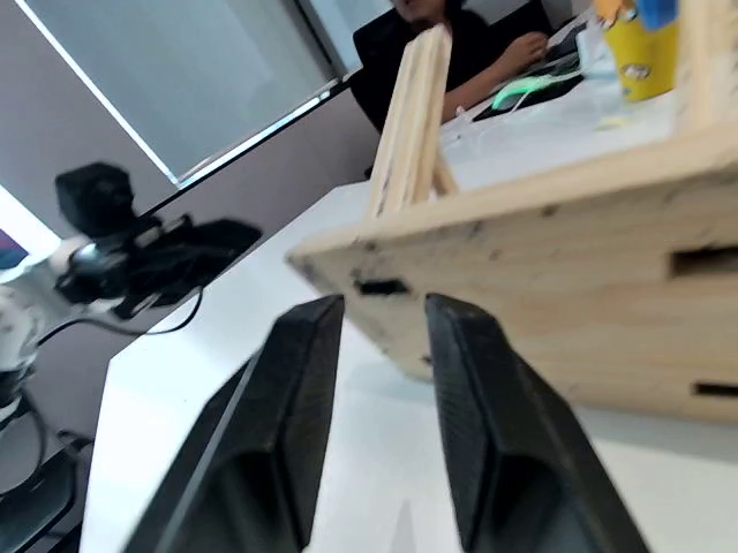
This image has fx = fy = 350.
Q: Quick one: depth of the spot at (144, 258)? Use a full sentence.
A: The range from the camera to the spot at (144, 258) is 23.9 centimeters.
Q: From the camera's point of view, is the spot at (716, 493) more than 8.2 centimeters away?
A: yes
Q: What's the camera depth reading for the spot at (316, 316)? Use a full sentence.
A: The spot at (316, 316) is at a depth of 7.5 centimeters.
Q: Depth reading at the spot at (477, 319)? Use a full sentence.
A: Along the camera's viewing axis, the spot at (477, 319) is 7.4 centimeters out.
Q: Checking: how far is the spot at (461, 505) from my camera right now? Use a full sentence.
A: The spot at (461, 505) is at a depth of 6.7 centimeters.
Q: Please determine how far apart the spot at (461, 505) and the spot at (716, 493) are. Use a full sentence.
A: The estimated distance from the spot at (716, 493) to the spot at (461, 505) is 13.9 centimeters.
